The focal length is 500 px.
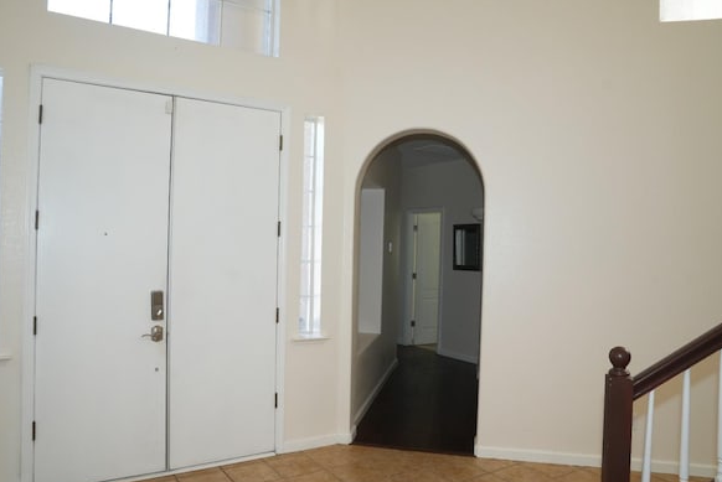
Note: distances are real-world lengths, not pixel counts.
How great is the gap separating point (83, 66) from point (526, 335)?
3543 mm

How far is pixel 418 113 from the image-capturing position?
3.89m

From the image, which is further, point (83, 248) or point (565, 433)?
point (565, 433)

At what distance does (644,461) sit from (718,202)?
237 centimetres

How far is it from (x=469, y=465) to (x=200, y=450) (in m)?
1.92

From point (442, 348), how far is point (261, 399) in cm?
440

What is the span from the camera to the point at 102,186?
10.2ft

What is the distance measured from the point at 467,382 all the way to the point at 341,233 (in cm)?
303

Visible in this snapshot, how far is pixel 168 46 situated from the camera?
330 cm

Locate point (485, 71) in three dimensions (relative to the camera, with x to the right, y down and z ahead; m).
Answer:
(0.95, -1.30, 3.82)

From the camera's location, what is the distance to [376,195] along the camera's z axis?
5.95m

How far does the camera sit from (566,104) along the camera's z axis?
3.74m

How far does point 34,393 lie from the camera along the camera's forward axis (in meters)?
2.93

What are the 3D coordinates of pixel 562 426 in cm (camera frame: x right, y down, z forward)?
(149, 138, 371)

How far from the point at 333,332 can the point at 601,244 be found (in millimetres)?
2123

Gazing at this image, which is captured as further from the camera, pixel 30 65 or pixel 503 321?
pixel 503 321

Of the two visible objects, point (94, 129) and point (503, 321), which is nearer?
point (94, 129)

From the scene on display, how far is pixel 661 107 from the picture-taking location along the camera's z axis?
363cm

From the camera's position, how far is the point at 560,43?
375cm

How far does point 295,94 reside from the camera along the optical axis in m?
3.76

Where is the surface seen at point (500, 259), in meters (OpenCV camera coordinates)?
(1.07, 0.14, 3.82)
